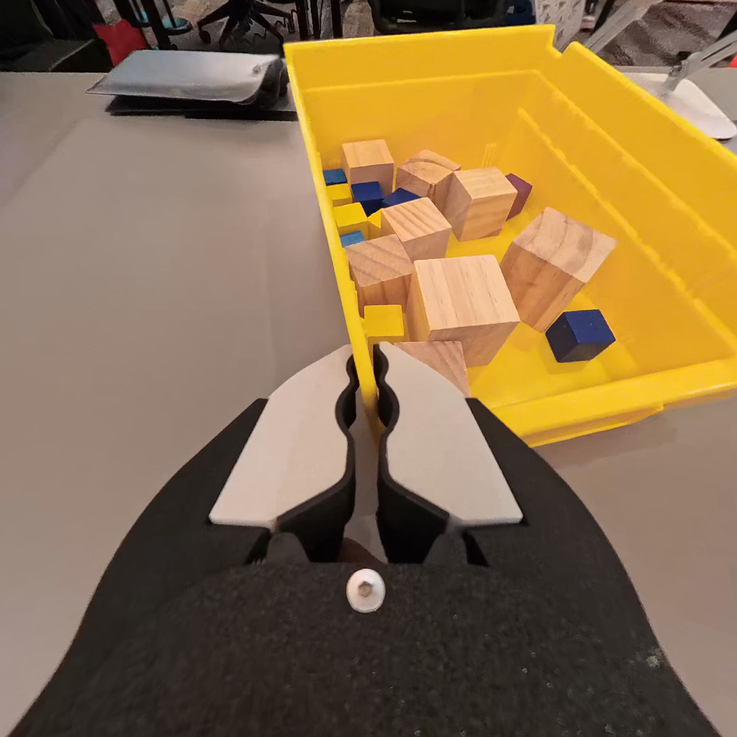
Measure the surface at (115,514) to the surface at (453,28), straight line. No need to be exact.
approx. 172 cm
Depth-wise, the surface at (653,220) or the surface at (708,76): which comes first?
the surface at (653,220)
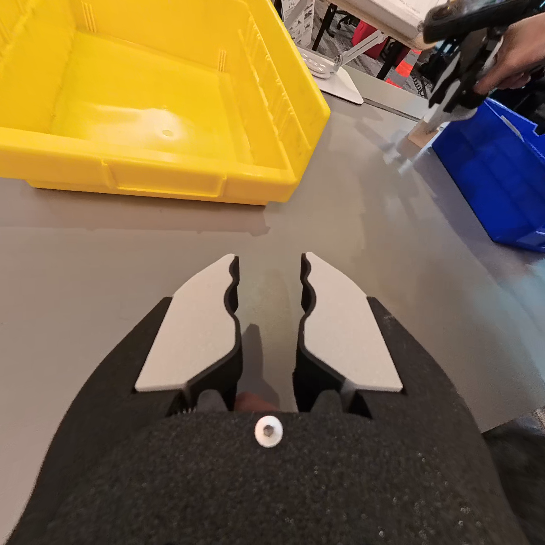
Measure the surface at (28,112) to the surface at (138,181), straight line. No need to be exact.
approx. 10 cm
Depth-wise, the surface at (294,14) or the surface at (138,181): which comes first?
the surface at (138,181)
